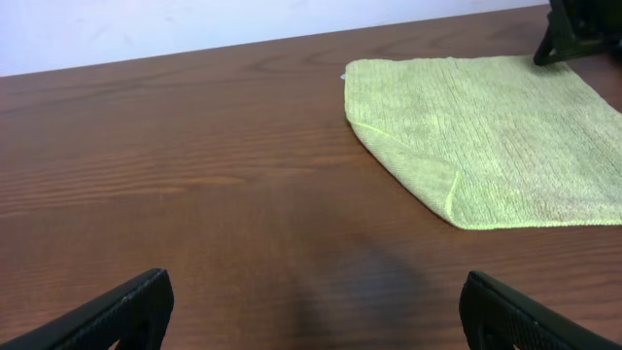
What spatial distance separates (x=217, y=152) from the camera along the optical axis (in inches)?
13.91

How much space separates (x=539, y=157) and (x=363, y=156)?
0.173m

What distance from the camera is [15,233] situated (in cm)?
29.2

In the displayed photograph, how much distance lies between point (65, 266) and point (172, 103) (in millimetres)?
249

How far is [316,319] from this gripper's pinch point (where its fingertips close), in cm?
13.9

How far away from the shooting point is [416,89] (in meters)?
0.413

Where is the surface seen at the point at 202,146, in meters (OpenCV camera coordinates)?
(-0.128, -0.033, 0.363)

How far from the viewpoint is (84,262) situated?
0.263 meters

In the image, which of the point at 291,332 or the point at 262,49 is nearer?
the point at 291,332

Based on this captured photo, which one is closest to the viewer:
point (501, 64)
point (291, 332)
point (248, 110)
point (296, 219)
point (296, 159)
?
point (291, 332)

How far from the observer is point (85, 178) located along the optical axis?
339mm

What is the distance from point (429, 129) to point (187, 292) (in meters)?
0.289

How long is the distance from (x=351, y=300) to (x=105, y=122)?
393 mm

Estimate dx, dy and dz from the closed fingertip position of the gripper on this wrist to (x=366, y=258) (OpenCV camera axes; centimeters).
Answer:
(4.2, 3.1, 15.3)

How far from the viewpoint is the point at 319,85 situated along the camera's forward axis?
17.37 inches

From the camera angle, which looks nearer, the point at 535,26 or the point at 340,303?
the point at 340,303

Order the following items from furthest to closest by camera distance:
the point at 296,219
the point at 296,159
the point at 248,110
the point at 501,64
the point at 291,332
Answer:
the point at 501,64 > the point at 248,110 > the point at 296,159 > the point at 296,219 > the point at 291,332

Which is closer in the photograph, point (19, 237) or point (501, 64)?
point (19, 237)

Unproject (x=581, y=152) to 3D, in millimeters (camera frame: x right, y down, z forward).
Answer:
(266, -23, 311)

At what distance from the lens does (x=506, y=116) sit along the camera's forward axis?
36.1 cm

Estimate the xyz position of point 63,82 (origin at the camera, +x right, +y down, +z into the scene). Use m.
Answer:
(-0.411, -0.153, 0.512)

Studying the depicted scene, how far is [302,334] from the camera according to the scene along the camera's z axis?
0.211m

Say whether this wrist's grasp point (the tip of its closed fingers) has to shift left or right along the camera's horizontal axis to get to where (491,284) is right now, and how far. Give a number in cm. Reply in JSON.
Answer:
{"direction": "right", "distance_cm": 4.7}

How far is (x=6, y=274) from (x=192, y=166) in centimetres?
17.5

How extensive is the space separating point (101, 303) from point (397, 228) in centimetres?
22.8

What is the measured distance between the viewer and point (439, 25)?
55.3 centimetres

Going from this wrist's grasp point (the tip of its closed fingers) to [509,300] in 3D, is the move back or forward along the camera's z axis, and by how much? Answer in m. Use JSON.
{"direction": "back", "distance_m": 0.022}
